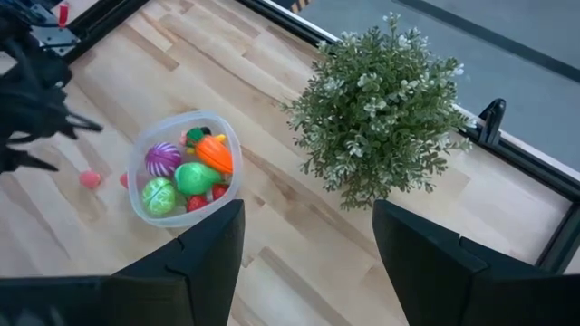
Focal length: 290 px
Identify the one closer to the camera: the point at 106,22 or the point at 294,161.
The point at 294,161
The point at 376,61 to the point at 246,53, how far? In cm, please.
34.2 cm
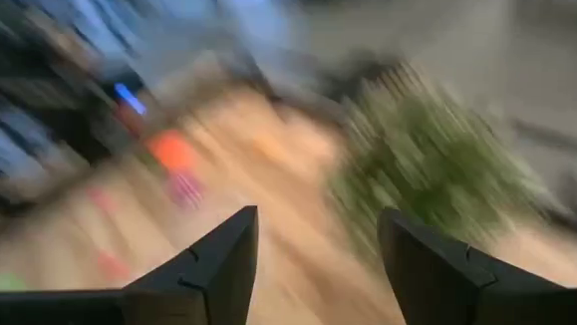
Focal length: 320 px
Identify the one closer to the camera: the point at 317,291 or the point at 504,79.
The point at 317,291
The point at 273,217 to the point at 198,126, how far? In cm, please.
32.1 cm
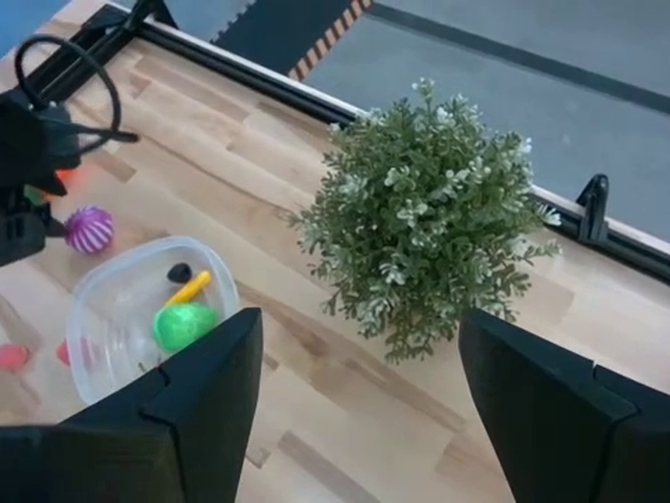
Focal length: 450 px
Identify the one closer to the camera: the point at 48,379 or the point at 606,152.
The point at 48,379
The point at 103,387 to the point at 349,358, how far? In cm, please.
25.8 cm
